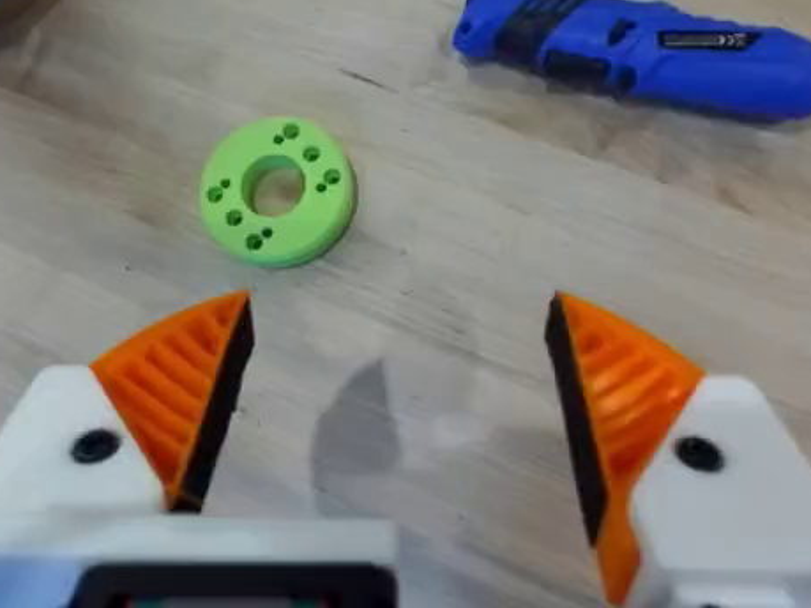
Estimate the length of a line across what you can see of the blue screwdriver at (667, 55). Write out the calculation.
True span ≈ 5.1 cm
Edges: (658, 104), (677, 7)
Span in the image = √((677 - 658)² + (104 - 7)²) = 99 px
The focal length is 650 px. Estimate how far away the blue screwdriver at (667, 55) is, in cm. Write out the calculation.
Distance from the camera = focal length × true span / span in the image = 650 × 5.1 / 99 = 33.5 cm
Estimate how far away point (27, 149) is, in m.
0.421
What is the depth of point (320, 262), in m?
0.381
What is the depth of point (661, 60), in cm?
34.2
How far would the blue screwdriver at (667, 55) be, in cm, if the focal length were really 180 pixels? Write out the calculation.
Distance from the camera = focal length × true span / span in the image = 180 × 5.1 / 99 = 9.3 cm
